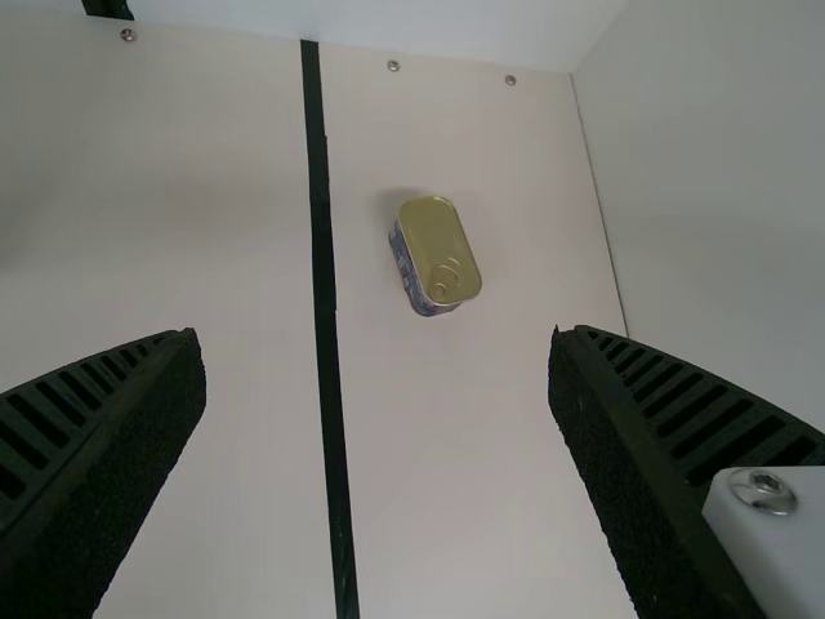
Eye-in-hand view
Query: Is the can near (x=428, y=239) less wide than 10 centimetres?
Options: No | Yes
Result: Yes
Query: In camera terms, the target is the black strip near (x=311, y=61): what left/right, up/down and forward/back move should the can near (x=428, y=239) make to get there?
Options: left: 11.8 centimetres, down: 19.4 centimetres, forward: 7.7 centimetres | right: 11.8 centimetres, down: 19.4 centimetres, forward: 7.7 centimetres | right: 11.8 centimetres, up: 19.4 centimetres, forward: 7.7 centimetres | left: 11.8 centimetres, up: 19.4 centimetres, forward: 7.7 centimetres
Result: left: 11.8 centimetres, up: 19.4 centimetres, forward: 7.7 centimetres
